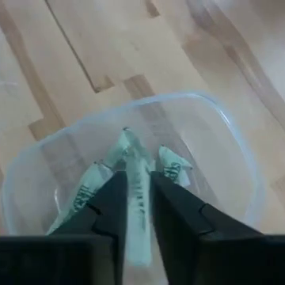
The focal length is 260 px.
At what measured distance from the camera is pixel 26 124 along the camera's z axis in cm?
18.4

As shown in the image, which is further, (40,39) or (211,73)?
(211,73)

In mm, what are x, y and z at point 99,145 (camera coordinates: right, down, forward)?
(-32, 2, 190)

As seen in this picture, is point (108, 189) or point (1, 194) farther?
point (1, 194)

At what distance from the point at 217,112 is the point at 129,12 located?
0.379ft

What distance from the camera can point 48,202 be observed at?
0.173 m

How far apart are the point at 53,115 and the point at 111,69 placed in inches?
2.39

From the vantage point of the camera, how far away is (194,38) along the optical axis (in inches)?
9.13

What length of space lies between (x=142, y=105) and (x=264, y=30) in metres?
0.143

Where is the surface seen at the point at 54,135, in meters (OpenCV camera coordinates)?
(-0.066, -0.005, 0.186)

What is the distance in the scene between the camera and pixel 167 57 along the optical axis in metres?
0.222

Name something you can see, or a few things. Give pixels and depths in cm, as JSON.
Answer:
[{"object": "single pale green packet", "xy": [131, 154], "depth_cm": 17.6}]

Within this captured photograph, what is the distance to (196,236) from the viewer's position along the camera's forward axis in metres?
0.063

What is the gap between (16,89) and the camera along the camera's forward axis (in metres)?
0.189

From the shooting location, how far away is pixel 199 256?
6.2cm

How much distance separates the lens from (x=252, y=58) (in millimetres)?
238

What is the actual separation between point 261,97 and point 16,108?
0.201 m

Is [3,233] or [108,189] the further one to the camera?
[3,233]
